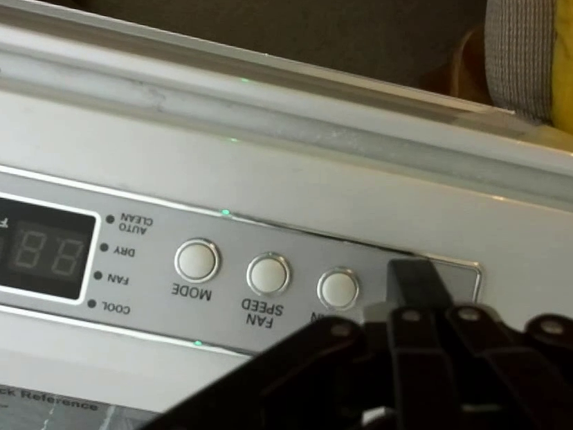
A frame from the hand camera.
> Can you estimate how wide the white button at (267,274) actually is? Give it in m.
~0.016 meters
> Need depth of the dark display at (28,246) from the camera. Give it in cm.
~17.9 centimeters
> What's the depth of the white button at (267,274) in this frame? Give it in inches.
~7.3 inches
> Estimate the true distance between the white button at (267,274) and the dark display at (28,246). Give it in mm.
~84 millimeters
